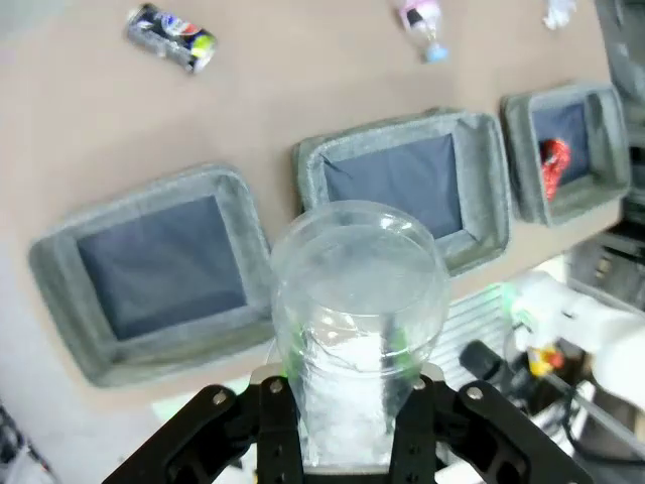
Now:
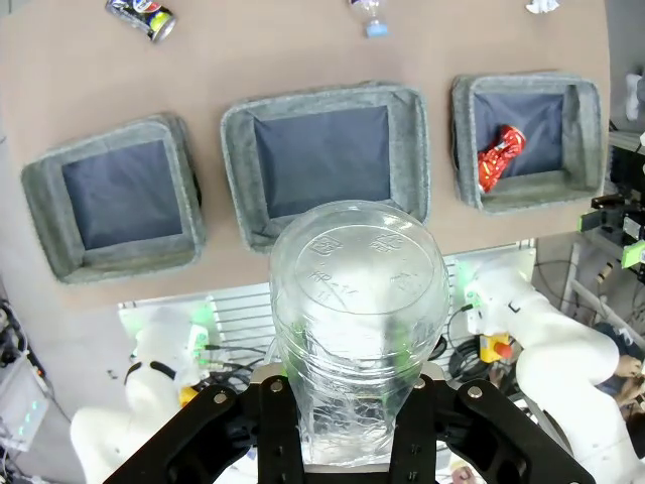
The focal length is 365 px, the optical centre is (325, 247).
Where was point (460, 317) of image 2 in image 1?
[511, 336]
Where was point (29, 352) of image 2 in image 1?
[30, 448]
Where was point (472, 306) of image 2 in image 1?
[522, 323]
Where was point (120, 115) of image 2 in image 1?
[151, 168]
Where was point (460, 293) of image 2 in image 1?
[507, 314]
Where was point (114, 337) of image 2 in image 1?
[121, 425]
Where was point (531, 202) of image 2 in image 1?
[581, 209]
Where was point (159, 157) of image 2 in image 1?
[210, 217]
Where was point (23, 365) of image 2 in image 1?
[24, 462]
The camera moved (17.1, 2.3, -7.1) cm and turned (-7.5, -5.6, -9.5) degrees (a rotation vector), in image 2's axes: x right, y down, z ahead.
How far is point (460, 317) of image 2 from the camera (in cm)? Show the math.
Match in image 1: (511, 336)
Lens distortion: too large to triangulate
Depth by eye ≈ 90.1 cm
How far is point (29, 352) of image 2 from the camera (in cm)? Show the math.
Match in image 1: (30, 448)
Lens distortion: too large to triangulate
Depth by eye ≈ 167.2 cm
